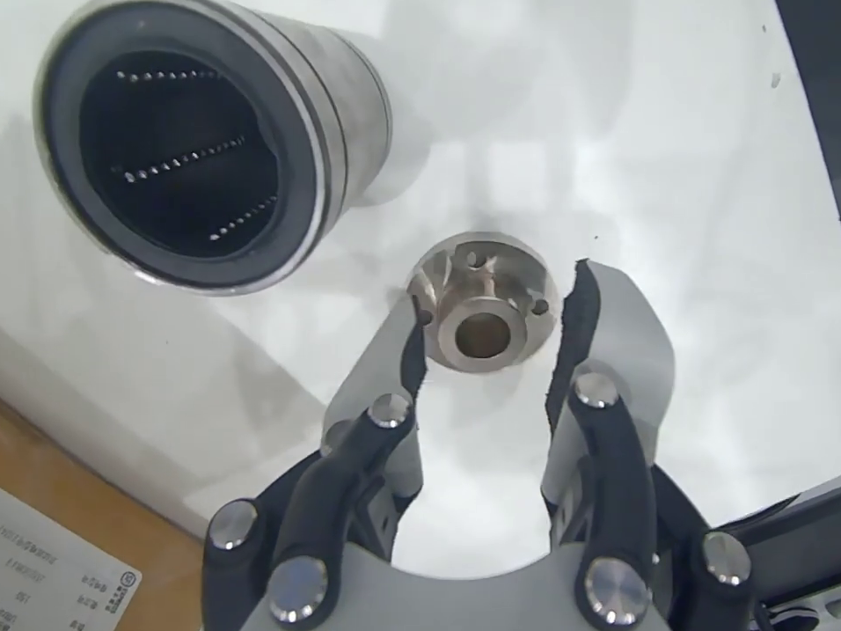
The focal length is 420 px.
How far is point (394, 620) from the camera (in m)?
0.054
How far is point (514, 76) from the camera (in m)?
0.122
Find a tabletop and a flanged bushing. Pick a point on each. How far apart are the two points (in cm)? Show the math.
Tabletop: at (586, 25), depth ~ 11.5 cm
Flanged bushing: at (482, 291), depth ~ 12.4 cm
Offset across the image ~ 8.1 cm
Depth offset = 12.4 - 11.5 = 0.9 cm
Total distance = sqrt(offset across the image**2 + depth offset**2) = sqrt(8.1**2 + 0.9**2) = 8.1 cm
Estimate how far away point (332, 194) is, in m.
0.075
